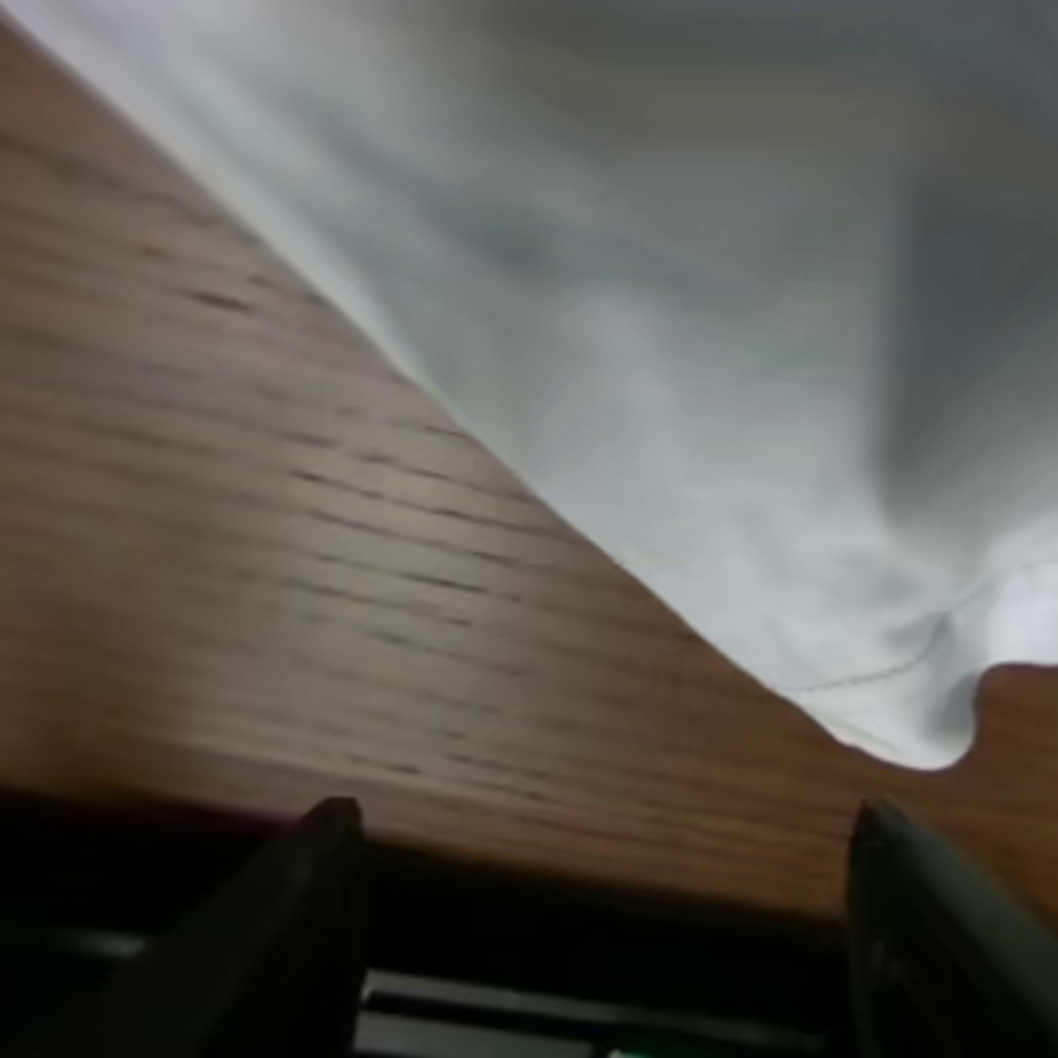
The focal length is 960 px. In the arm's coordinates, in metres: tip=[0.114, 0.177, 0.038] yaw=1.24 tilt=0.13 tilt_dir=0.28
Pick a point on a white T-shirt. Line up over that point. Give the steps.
White T-shirt: pixel (988, 318)
Going straight down, the gripper lands at: (580, 578)
Error right in the picture ≈ 0.051 m
Error up in the picture ≈ 0.040 m
Picture right, in the arm's axes = (cos(yaw), sin(yaw)) = (cos(1.24), sin(1.24)) = (0.325, 0.946)
Picture up, in the arm's axes = (-sin(yaw), cos(yaw)) = (-0.946, 0.325)
Move = error right × picture right + error up × picture up = 0.051 × (0.325, 0.946) + 0.040 × (-0.946, 0.325) = (-0.021, 0.061) m
New position = tip + move = (0.114, 0.177) + (-0.021, 0.061) = (0.093, 0.238) m
Distance to move = √((-0.021)² + 0.061²) = 0.065 m
Lined up before the move (within 0.02 m)? 0.065 ≥ 0.02, so no
